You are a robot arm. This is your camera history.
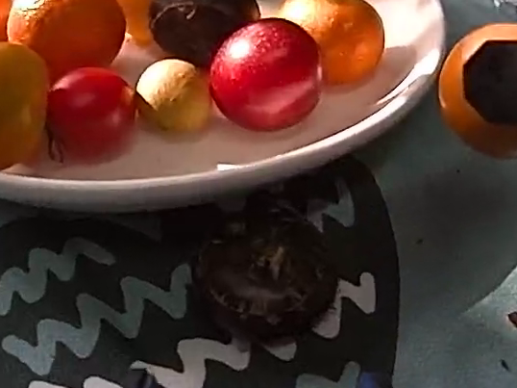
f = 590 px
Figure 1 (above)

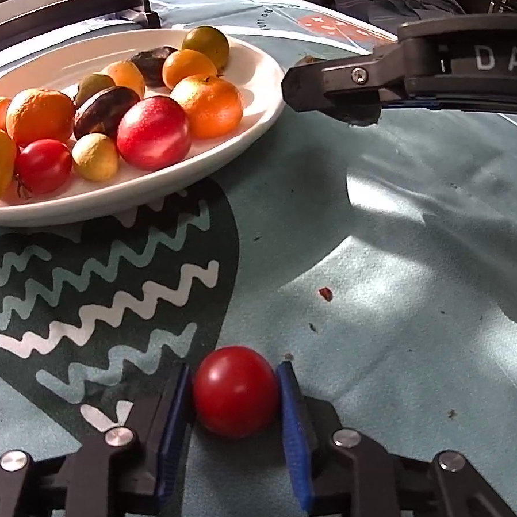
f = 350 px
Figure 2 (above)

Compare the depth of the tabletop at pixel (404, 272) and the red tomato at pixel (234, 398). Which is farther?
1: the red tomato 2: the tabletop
2

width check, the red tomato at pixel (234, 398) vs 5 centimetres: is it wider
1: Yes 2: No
2

